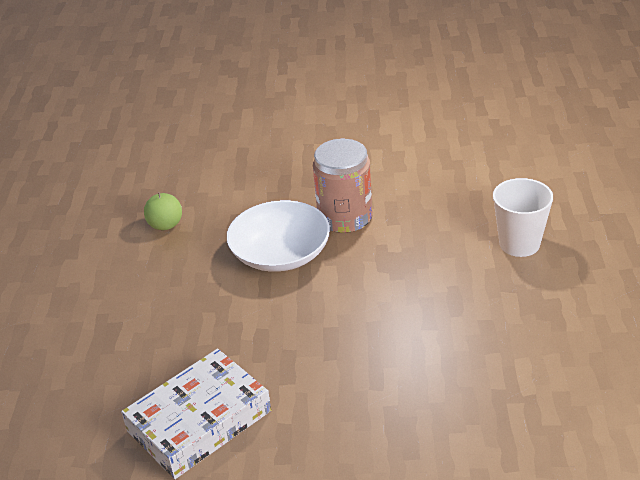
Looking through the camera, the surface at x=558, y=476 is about 1.2 m away.
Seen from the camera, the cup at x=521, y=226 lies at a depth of 1.4 m.
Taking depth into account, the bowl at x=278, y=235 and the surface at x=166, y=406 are 0.4 m apart.
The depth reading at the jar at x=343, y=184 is 1.5 m.
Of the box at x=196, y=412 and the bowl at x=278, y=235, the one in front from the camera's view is the box.
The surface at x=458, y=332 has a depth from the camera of 1.4 m.
